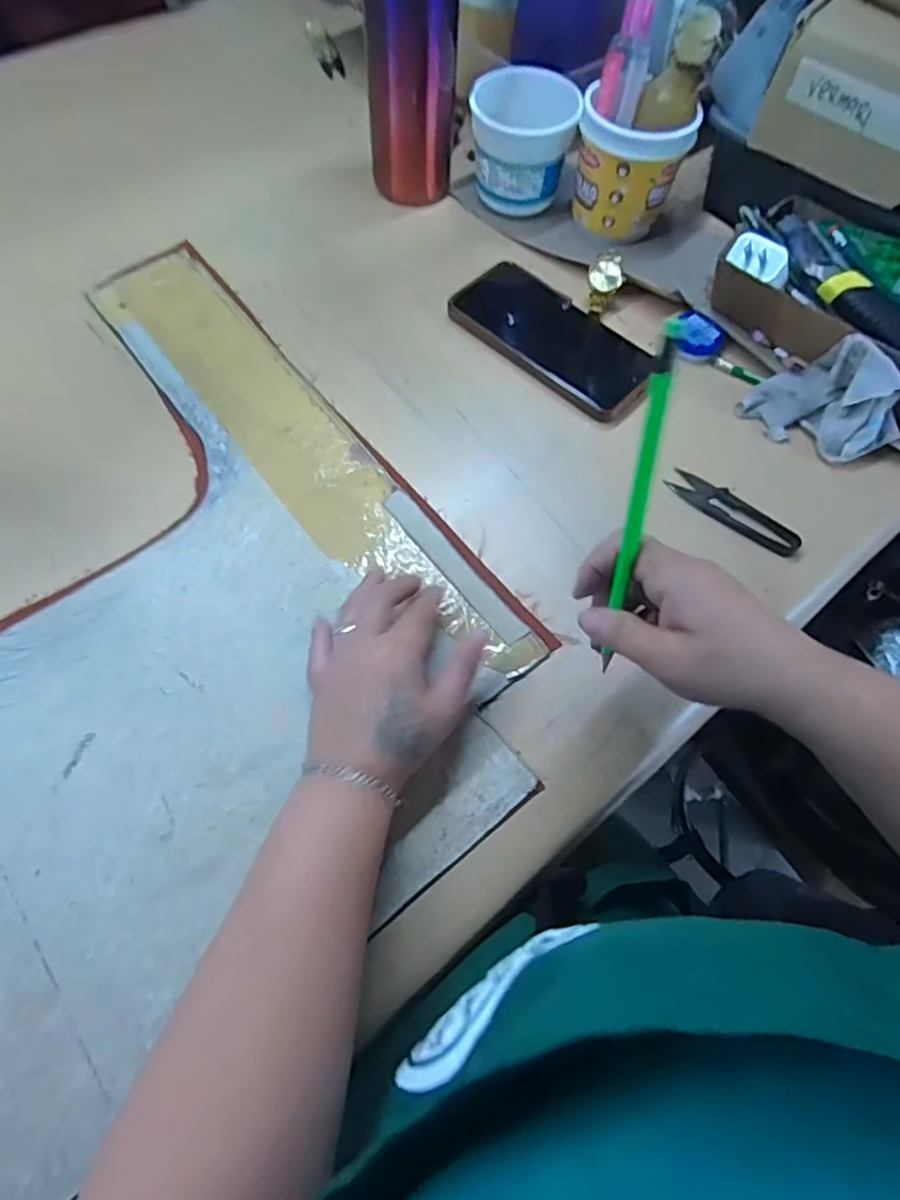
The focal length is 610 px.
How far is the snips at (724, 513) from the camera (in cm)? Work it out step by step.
Edge pixels: (666, 479), (795, 556)
Real size ≈ 10.4 cm
Size in pixels = √((795 - 666)² + (556 - 479)²) = 150 px
Distance = focal length · real size / size in pixels = 610 · 10.4 / 150 = 42.3 cm
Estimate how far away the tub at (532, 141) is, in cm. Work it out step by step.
Edge pixels: (525, 66), (525, 218)
Real size ≈ 13.3 cm
Size in pixels = 218 - 66 = 152 px
Distance = focal length · real size / size in pixels = 610 · 13.3 / 152 = 53.4 cm
